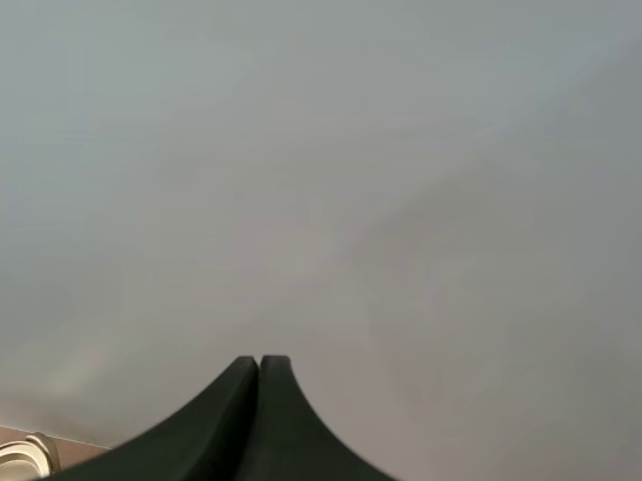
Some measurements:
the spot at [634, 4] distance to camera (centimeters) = 17.9
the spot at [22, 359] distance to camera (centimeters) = 49.4
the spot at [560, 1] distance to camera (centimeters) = 18.5
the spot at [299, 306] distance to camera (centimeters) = 31.8
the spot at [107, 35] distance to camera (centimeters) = 24.9
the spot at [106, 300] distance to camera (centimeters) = 38.5
